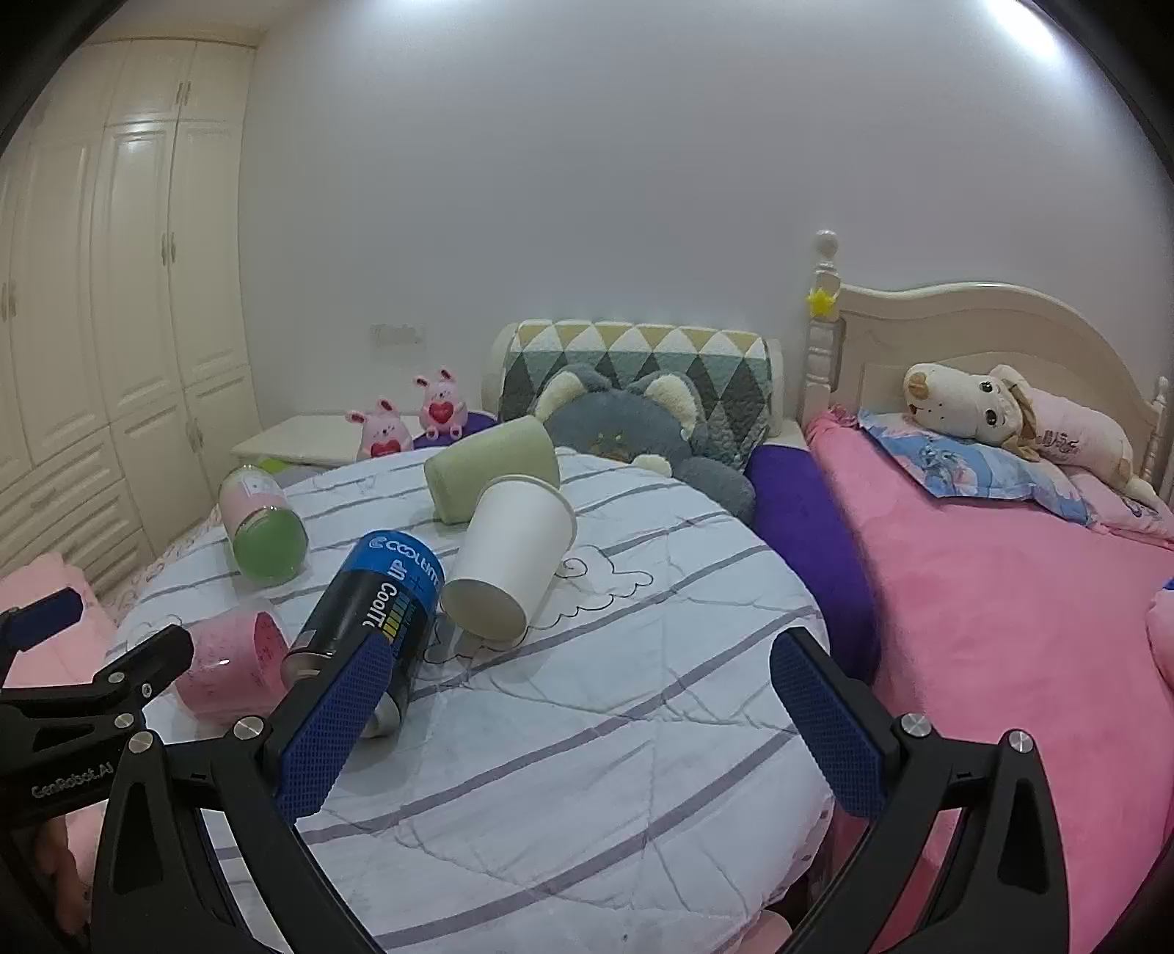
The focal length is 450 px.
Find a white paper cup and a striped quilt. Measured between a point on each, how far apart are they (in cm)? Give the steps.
White paper cup: at (519, 534), depth ≈ 25.8 cm
Striped quilt: at (609, 783), depth ≈ 17.0 cm
Difference in the image plane ≈ 11.4 cm
Depth difference = 25.8 − 17.0 = 8.8 cm
Distance = √(difference in the image plane² + depth difference²) = √(11.4² + 8.8²) = 14.4 cm
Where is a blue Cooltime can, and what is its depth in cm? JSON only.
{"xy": [389, 581], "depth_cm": 22.0}
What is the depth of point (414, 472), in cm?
46.8
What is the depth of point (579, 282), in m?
1.13
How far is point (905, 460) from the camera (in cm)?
76.7
